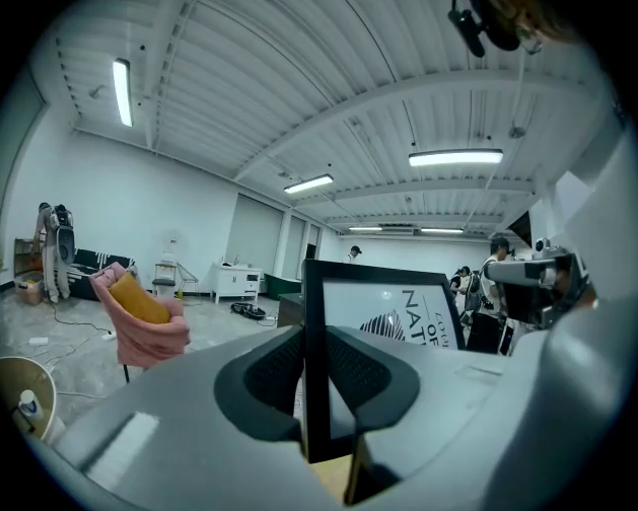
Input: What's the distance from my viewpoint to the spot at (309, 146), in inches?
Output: 82.4 in.
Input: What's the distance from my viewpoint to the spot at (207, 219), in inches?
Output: 110.0 in.
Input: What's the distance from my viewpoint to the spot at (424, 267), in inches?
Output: 173.0 in.
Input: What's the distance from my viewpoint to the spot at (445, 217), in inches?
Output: 133.3 in.
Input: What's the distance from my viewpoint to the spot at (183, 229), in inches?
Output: 95.3 in.
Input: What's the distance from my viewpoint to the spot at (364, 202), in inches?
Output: 150.9 in.
